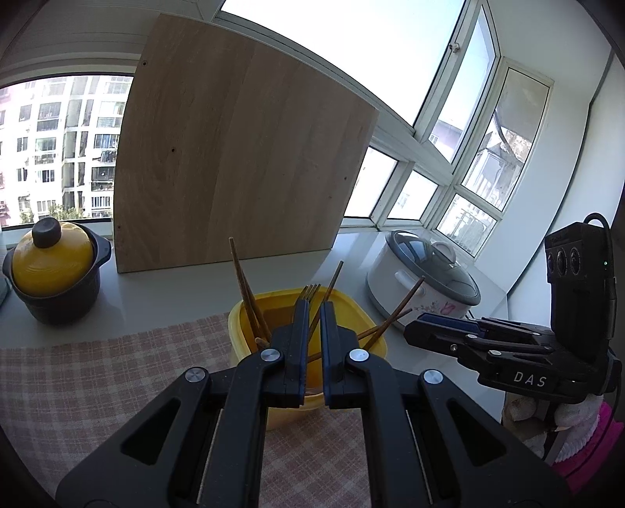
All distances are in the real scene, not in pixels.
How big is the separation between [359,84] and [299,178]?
1.167 feet

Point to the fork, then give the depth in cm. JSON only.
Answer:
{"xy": [310, 290], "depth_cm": 24.8}

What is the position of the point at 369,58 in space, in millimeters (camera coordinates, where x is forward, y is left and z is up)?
(529, -164, 553)

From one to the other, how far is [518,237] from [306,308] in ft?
5.295

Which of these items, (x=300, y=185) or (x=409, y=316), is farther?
(x=300, y=185)

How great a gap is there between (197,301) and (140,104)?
1.018 feet

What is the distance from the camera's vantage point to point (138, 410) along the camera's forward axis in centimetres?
16.7

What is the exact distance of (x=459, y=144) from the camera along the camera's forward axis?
1.260 meters

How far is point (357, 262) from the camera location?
27.20 inches

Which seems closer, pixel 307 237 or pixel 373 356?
pixel 373 356

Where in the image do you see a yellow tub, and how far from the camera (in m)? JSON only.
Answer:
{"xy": [364, 317], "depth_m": 0.253}

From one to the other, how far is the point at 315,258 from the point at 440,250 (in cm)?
30.9

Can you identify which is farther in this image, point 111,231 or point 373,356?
point 111,231

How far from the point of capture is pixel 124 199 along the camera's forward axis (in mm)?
267

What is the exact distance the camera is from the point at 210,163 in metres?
0.342

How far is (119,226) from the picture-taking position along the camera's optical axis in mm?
279

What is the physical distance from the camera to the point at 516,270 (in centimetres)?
110.6

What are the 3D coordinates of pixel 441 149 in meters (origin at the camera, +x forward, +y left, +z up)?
(1.140, -0.723, 0.553)

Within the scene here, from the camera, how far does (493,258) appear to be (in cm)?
123.0
